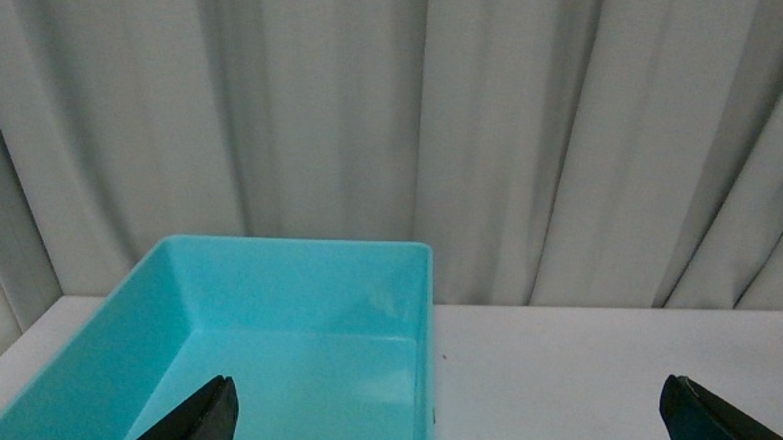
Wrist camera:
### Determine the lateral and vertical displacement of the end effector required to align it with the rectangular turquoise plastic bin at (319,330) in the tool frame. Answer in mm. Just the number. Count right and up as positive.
(-80, -240)

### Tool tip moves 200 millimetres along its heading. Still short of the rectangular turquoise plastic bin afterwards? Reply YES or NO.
YES

